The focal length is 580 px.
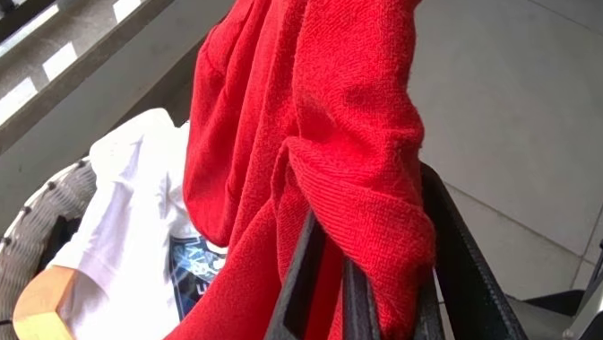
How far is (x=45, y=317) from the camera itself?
1.998 ft

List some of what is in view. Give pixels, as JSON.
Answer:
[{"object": "red cloth", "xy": [325, 65]}]

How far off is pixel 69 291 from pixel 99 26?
44.4cm

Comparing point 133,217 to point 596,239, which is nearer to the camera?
point 133,217

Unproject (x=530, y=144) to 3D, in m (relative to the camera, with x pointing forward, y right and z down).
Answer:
(1.213, 0.486, -0.052)

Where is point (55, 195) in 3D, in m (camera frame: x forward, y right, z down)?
(0.698, -0.290, 0.031)

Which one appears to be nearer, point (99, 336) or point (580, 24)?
point (99, 336)

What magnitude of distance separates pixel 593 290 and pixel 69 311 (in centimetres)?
55.0

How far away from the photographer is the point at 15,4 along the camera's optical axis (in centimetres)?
83.5

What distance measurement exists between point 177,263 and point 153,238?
0.134 feet

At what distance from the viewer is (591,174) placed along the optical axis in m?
1.189

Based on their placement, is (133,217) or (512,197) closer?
(133,217)

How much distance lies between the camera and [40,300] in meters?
0.617

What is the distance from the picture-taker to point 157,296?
62.2cm

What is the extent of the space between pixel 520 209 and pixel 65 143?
837 millimetres

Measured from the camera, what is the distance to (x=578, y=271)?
3.503ft

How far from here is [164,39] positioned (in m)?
1.060

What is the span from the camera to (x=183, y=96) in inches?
47.18
